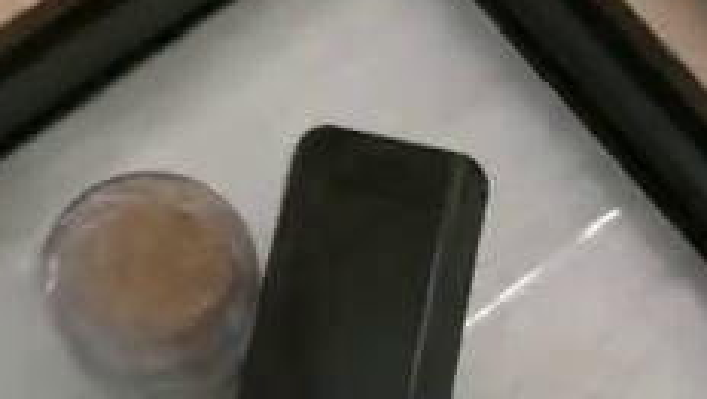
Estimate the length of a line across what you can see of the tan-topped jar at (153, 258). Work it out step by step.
Real size ≈ 4.0 cm
Edge pixels: (126, 388), (171, 173)
Size in the image = √((171 − 126)² + (388 − 173)²) = 220 px
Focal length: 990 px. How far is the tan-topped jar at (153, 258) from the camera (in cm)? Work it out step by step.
Distance = focal length × real size ÷ size in the image = 990 × 4.0 ÷ 220 = 18.0 cm
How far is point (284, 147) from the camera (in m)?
0.24
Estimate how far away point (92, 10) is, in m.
0.23
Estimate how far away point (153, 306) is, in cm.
17.6
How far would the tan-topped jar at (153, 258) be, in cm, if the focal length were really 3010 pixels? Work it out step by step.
Distance = focal length × real size ÷ size in the image = 3010 × 4.0 ÷ 220 = 54.7 cm
